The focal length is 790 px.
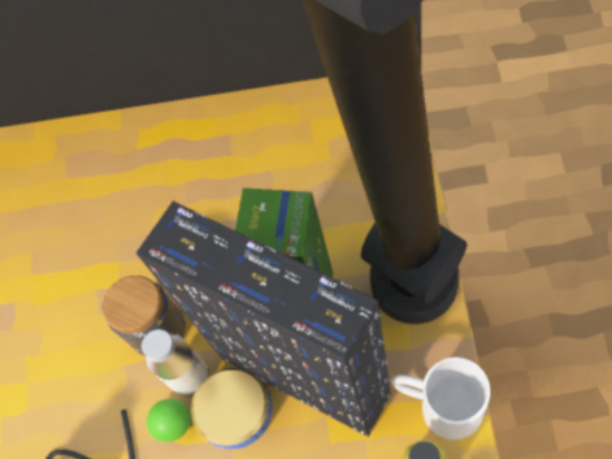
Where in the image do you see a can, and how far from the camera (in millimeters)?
(231,408), 878 millimeters

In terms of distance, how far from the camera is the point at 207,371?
36.19 inches

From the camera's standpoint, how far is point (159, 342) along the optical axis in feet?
2.686

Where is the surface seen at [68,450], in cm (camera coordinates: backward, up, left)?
(-91.4, -24.4, 26.1)

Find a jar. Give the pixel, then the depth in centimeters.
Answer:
[140,311], 87.2 centimeters

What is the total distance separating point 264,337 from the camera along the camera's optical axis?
0.688m

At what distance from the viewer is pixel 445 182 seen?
5.924 feet

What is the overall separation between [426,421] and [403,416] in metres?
0.029

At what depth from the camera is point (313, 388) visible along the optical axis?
782 mm

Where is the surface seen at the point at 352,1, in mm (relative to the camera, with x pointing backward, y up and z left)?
(-365, 104, -22)

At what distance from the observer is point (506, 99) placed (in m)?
1.880

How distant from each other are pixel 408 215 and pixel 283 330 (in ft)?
0.492

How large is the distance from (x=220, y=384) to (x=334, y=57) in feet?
1.706

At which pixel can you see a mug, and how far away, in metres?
(450,397), 0.881 metres

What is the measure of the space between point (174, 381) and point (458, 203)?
105.9 centimetres

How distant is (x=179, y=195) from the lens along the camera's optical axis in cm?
104.2

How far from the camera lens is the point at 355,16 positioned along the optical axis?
14.77 inches
